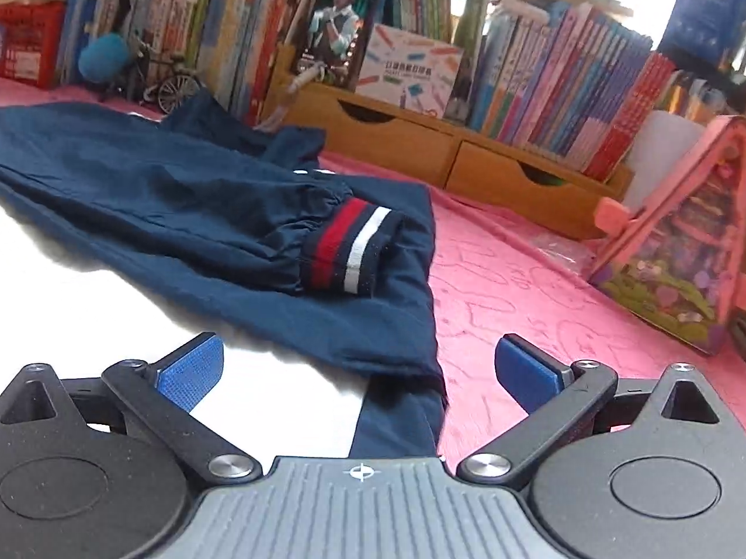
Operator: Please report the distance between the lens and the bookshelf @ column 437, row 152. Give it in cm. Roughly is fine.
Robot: Close to 54 cm.
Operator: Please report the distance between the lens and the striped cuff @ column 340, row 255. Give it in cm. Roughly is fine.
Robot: Close to 27 cm.
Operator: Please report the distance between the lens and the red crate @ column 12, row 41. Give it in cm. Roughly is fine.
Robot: Close to 50 cm.
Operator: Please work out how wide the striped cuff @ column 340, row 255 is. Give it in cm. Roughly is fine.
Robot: Approximately 5 cm.
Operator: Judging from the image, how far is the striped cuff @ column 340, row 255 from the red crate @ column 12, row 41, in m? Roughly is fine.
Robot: Approximately 0.69 m.
